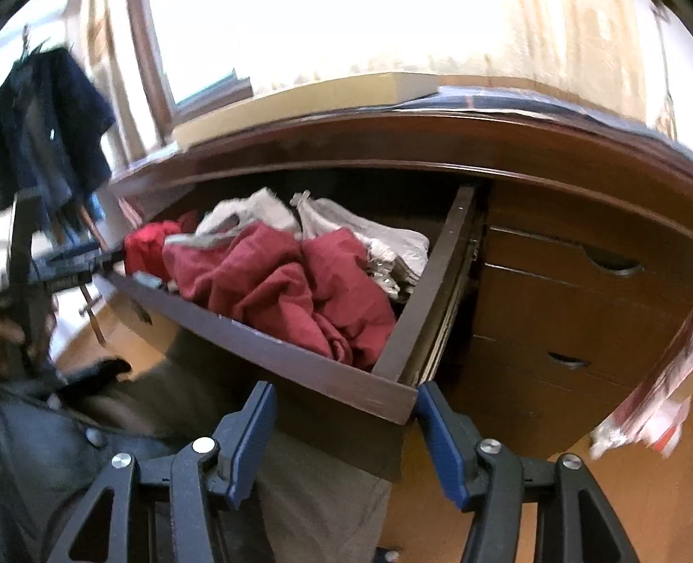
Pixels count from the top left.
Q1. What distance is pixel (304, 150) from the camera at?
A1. 26cm

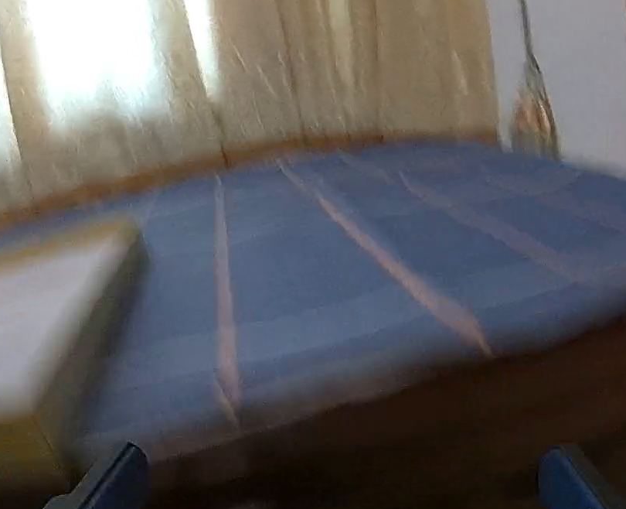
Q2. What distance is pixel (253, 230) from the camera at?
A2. 36cm

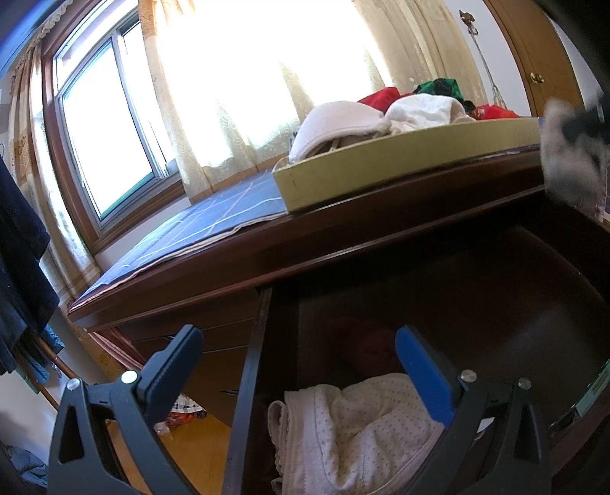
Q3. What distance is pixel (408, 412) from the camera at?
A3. 12cm

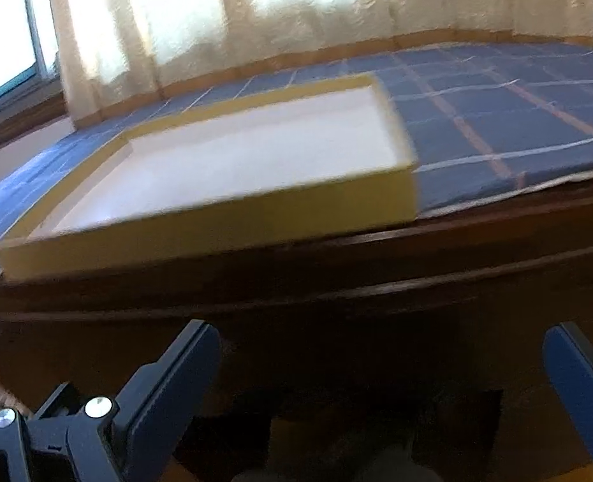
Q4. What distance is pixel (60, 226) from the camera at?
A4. 30cm

